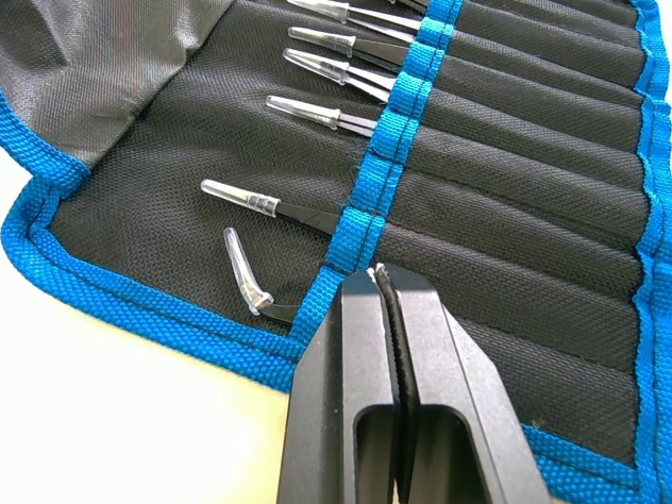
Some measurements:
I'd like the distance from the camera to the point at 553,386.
approx. 101mm
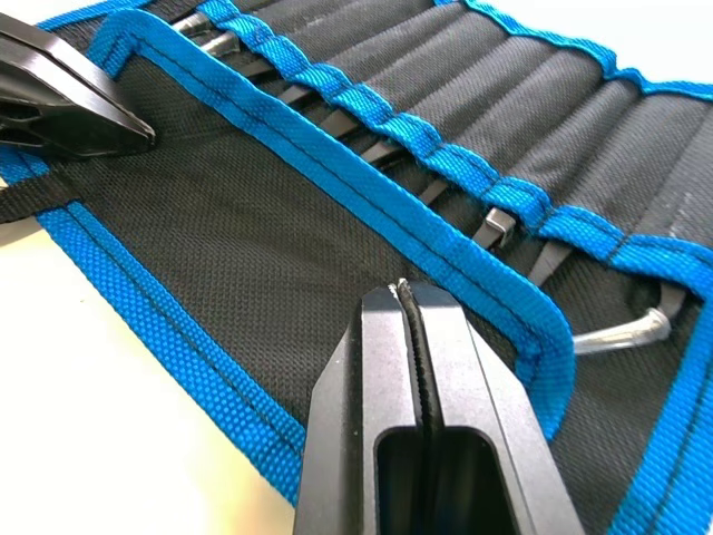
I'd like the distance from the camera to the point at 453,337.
approx. 70mm
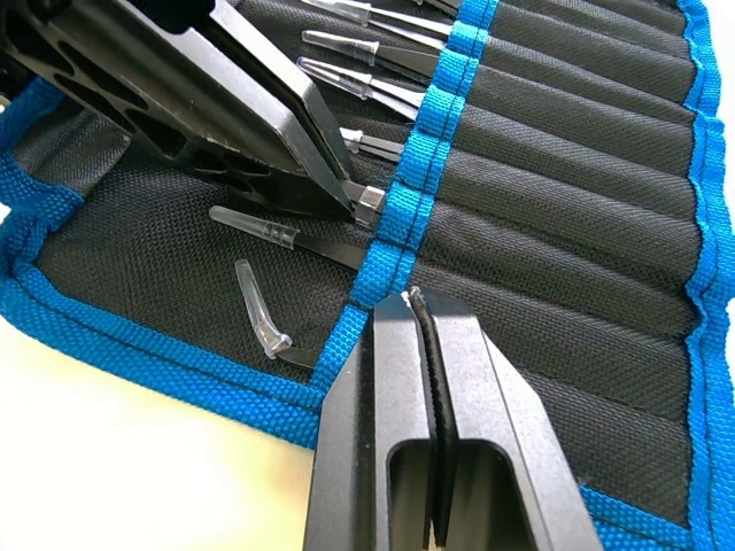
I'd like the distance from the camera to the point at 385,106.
approx. 139mm
